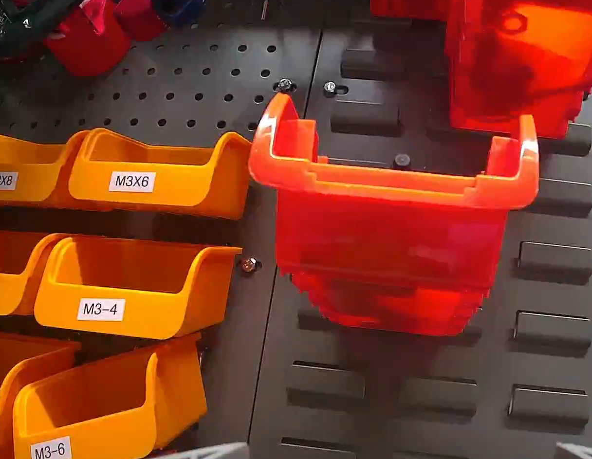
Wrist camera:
**Pixel (431, 145) from pixel (173, 418), distance?
a) 9 centimetres
b) 25 centimetres
c) 16 centimetres
d) 6 centimetres**
b

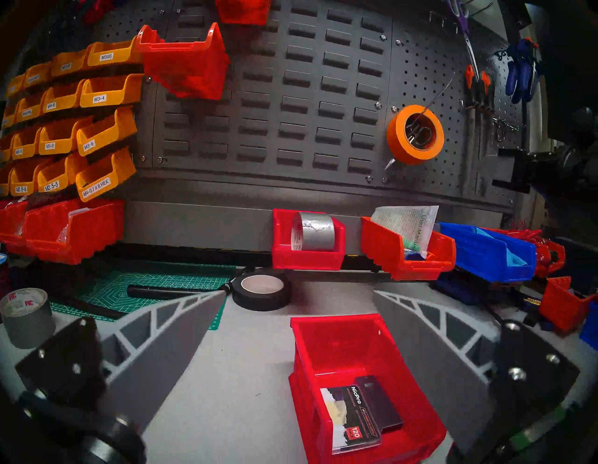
**Pixel (343, 350) from pixel (206, 345), distance?
a) 8 centimetres
b) 18 centimetres**
b

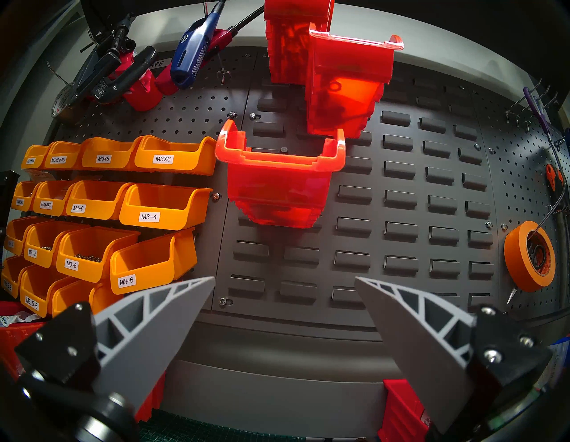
**Pixel (136, 301) from pixel (463, 291), distance?
a) 41 centimetres
b) 143 centimetres
c) 76 centimetres
d) 269 centimetres**
a

